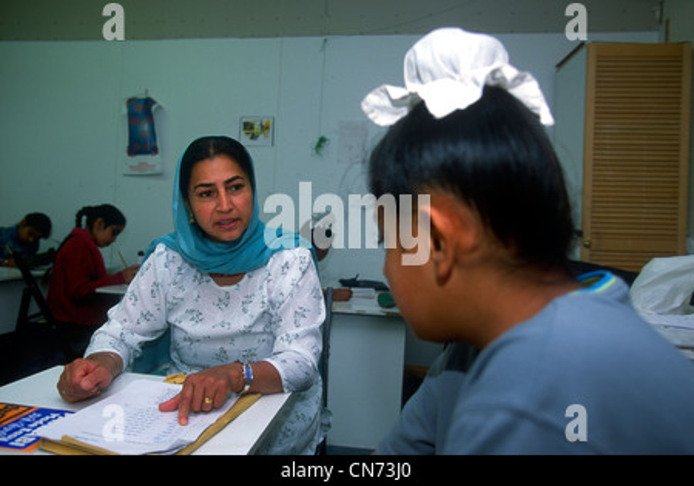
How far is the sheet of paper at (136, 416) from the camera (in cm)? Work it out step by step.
Edges: (35, 433), (236, 397)
Real span: about 35.5 cm
Apparent span = sqrt((236 - 35)^2 + (433 - 397)^2) = 204 px
Focal length: about 430 px
Distance = focal length * real span / apparent span = 430 * 35.5 / 204 = 74.8 cm
